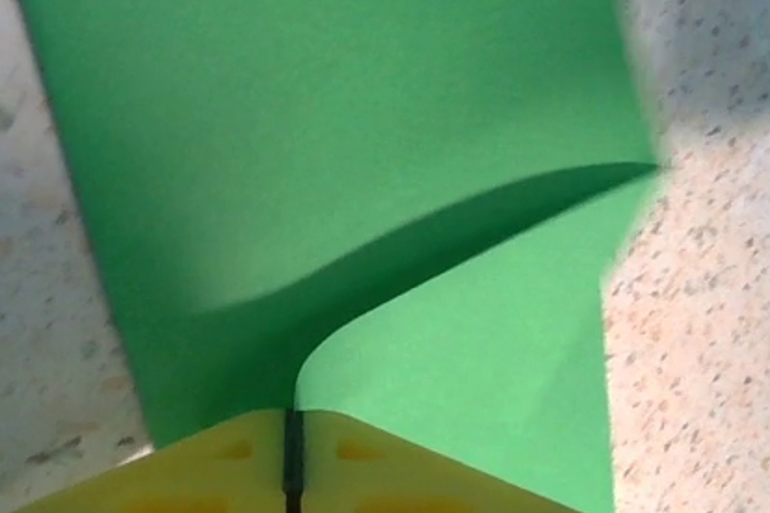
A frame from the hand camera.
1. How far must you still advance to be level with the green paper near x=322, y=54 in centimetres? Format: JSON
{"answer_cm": 3.5}
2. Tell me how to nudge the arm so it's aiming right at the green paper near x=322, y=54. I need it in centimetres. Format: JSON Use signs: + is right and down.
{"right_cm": 0.4, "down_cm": -4.2}
